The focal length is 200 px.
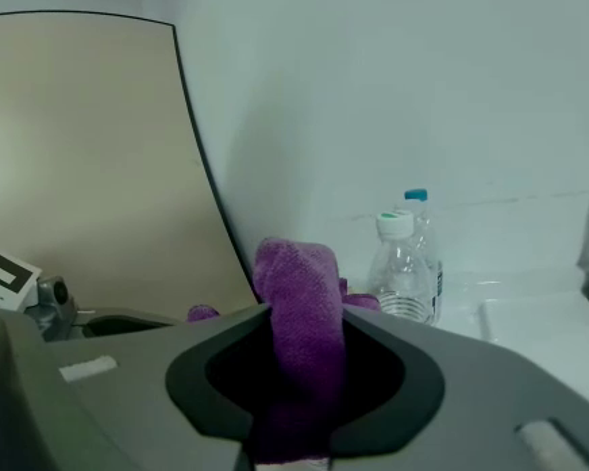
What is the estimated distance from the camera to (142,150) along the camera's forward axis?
0.483 m

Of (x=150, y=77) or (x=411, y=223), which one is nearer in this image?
(x=411, y=223)

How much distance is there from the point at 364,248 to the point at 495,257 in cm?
23.9

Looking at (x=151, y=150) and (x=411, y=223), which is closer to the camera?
(x=411, y=223)

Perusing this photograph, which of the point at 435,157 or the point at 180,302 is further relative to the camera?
the point at 180,302

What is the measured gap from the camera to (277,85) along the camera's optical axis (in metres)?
0.369

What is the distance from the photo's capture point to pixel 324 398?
3.34 inches

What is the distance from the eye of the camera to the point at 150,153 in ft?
1.633

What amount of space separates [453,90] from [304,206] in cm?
35.0

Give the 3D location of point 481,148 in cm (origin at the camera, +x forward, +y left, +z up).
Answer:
(21.0, -27.4, 12.1)

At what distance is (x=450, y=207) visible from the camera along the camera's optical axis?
0.270m

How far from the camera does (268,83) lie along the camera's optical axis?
0.380m

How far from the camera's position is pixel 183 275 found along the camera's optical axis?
52.1cm

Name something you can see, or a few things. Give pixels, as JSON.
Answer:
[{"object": "cloth", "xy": [297, 310]}]

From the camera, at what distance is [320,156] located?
14.76 inches

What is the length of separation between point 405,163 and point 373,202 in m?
0.090

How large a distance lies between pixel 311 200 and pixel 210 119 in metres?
0.410

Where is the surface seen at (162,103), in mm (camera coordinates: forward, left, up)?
(519, 435, 404)
